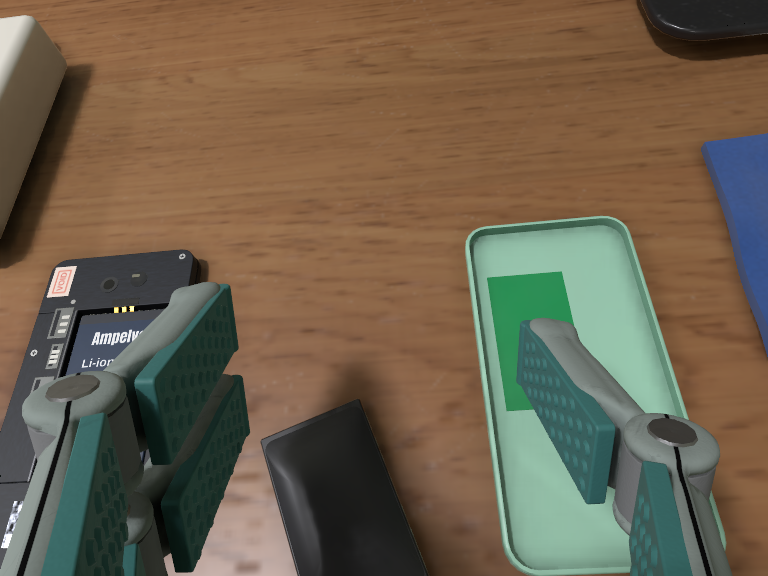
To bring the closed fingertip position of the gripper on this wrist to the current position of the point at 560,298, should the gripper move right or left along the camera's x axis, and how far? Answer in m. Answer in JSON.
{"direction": "right", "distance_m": 0.066}

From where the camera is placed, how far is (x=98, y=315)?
8.26 inches

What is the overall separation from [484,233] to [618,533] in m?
0.11

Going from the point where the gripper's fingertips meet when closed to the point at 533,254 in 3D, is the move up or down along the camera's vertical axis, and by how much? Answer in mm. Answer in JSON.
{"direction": "up", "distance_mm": 36}

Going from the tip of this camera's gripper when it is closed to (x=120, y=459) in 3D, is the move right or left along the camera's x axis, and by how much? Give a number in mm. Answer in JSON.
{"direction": "left", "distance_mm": 42}

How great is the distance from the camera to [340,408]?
0.18 meters

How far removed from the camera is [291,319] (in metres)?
0.21

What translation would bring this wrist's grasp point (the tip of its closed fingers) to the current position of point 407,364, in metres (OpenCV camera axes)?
(0.009, 0.004, 0.064)

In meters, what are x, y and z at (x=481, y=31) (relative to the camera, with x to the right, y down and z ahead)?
(0.050, -0.133, 0.280)

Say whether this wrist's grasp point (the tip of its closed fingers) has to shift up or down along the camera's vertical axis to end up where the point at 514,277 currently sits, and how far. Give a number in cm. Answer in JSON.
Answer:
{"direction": "up", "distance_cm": 2.7}

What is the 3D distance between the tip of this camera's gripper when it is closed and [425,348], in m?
0.07

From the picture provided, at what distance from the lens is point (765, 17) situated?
0.24m

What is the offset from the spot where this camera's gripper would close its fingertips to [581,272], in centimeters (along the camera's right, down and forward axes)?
(7.5, -2.9, 7.3)

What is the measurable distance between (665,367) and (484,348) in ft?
0.20

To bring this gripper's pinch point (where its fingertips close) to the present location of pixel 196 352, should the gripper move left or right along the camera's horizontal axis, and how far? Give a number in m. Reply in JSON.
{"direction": "left", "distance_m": 0.038}

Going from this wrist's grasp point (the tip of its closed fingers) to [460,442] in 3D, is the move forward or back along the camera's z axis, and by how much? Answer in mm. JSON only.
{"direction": "forward", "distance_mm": 49}

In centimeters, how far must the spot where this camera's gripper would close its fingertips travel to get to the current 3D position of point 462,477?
6.3

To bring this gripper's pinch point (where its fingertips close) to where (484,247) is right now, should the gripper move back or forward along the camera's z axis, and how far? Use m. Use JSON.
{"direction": "forward", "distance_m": 0.083}

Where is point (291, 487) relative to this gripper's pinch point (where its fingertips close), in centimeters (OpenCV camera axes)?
(-2.8, 4.0, 4.0)

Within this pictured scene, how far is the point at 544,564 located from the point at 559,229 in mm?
120
